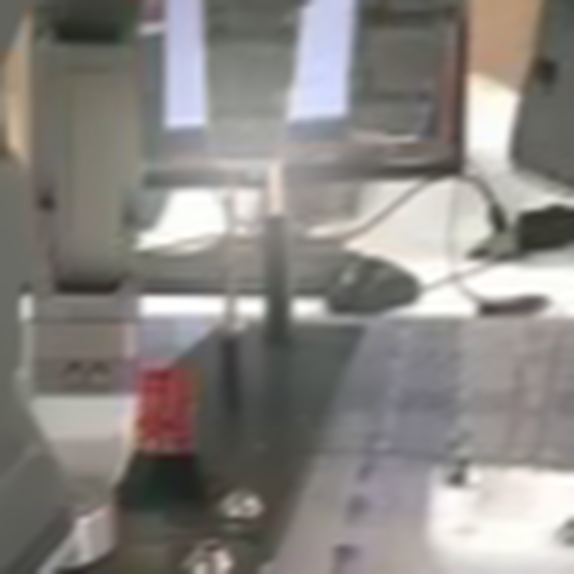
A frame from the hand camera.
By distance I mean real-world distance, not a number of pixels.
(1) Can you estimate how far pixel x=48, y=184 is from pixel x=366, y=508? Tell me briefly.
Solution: About 10.0 cm apart.
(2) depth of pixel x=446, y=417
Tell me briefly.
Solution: It's roughly 25.6 cm from the lens.
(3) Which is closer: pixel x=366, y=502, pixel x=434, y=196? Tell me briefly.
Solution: Pixel x=366, y=502, it seems.
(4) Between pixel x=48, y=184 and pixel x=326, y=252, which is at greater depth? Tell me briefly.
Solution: Pixel x=326, y=252, it's more distant.
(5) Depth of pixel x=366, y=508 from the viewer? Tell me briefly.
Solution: 19.3 cm.
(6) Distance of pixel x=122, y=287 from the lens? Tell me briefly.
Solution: Roughly 14.2 cm.
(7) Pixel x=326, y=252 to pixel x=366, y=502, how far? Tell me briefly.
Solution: Approximately 73.1 cm.
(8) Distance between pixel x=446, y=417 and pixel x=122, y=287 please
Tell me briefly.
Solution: Roughly 14.4 cm in a straight line.
